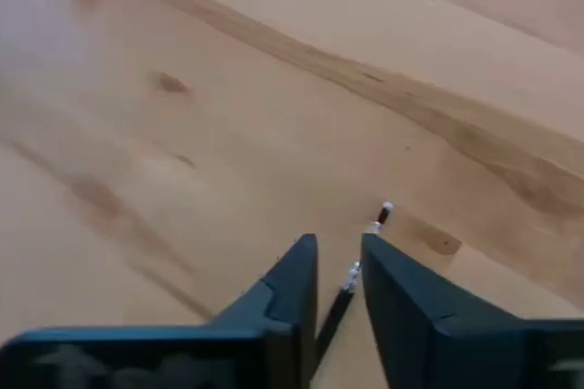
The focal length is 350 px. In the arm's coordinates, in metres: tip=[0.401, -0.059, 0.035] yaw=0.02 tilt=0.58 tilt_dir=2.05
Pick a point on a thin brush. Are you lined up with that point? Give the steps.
Thin brush: at (339, 310)
Spot straight below the gripper: (363, 249)
Offset right in the picture ~ -0.010 m
Offset up in the picture ~ -0.025 m
Picture right, in the arm's axes = (cos(yaw), sin(yaw)) = (cos(0.02), sin(0.02)) = (1.000, 0.020)
Picture up, in the arm's axes = (-sin(yaw), cos(yaw)) = (-0.020, 1.000)
Move = offset right * picture right + offset up * picture up = -0.010 * (1.000, 0.020) + (-0.025) * (-0.020, 1.000) = (-0.009, -0.025) m
Target = tip + move = (0.401, -0.059) + (-0.009, -0.025) = (0.392, -0.084) m
Distance to move = sqrt((-0.009)**2 + (-0.025)**2) = 0.027 m
Lined up (within 0.02 m)? 0.027 >= 0.02, so no
